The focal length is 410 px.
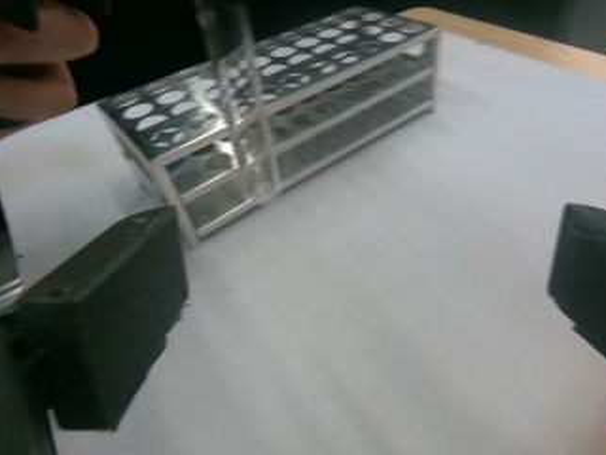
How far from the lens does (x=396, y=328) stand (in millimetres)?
216

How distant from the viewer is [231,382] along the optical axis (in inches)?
8.28

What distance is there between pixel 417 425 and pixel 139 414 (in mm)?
133

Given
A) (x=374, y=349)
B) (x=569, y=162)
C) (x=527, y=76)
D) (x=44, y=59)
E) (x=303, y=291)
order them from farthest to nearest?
(x=527, y=76) → (x=569, y=162) → (x=303, y=291) → (x=374, y=349) → (x=44, y=59)

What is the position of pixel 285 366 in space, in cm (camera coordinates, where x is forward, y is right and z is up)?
(21.1, -0.9, -7.1)

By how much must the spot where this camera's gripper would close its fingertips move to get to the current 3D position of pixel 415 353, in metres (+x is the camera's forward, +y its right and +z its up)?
(0.094, 0.039, -0.058)

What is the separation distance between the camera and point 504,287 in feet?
0.734

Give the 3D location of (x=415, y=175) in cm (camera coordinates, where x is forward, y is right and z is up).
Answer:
(30.4, 8.5, 3.9)

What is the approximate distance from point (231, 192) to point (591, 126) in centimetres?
29.2

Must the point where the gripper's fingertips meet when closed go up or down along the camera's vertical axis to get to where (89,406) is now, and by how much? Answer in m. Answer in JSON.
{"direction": "down", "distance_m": 0.021}

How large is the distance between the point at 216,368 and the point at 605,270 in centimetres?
18.8

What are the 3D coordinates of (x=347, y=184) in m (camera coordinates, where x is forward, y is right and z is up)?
(0.307, 0.034, 0.032)

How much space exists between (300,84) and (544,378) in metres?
0.223

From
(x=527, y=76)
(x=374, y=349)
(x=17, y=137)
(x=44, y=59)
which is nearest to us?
(x=44, y=59)

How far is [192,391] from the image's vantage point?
21.0 cm

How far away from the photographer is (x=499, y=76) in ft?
1.291

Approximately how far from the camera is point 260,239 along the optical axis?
28.0 cm

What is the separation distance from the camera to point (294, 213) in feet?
0.961

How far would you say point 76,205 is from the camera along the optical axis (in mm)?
336

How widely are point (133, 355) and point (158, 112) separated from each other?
230mm

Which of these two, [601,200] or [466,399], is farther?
[601,200]

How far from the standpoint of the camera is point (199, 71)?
1.014ft

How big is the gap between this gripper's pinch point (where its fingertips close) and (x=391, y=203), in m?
0.182

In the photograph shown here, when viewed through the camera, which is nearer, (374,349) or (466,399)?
(466,399)

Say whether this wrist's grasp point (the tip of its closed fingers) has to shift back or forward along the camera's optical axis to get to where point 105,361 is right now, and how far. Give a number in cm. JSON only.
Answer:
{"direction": "back", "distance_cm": 4.5}

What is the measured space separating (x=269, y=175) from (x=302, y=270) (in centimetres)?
11.1

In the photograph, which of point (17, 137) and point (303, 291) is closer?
point (303, 291)
